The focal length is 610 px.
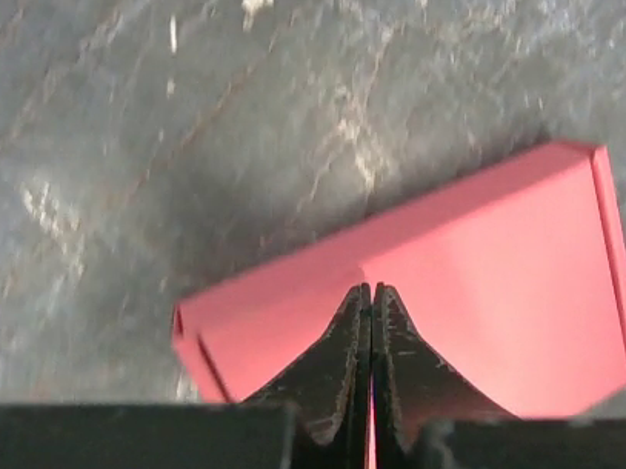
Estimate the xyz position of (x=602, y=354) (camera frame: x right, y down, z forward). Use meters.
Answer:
(0.097, 0.040, 0.194)

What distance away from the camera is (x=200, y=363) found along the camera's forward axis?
165 millimetres

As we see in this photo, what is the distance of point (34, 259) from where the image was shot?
0.164 meters

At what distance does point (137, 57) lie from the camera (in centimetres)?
15.6

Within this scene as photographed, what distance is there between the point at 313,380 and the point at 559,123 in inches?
5.33

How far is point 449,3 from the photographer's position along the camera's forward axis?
0.169m

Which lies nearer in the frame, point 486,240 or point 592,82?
point 486,240

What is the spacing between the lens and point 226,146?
16.7 cm

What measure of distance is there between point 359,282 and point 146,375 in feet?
0.226

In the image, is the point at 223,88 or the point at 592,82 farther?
the point at 592,82

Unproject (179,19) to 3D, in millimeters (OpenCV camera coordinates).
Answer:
(-34, -55, 156)

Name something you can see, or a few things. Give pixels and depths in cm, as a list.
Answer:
- paper box (494,265): 16.6 cm

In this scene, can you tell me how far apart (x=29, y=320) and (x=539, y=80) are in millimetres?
162

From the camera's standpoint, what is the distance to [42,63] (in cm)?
15.2

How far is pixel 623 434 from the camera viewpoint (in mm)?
35

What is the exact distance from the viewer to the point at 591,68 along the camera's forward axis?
0.604 ft

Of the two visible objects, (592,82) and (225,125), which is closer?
(225,125)

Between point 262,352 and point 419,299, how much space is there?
46mm
